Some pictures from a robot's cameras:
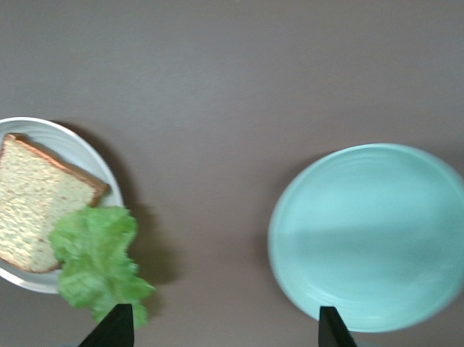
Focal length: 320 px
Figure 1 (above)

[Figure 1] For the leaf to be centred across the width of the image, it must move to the right.
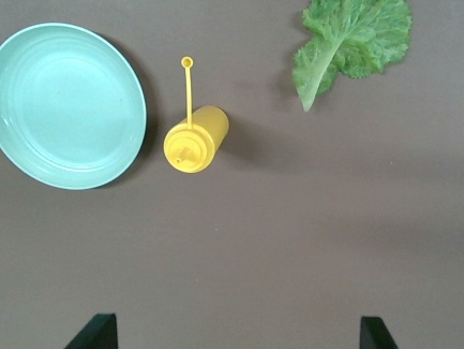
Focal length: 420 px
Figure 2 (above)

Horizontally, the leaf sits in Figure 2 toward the right.
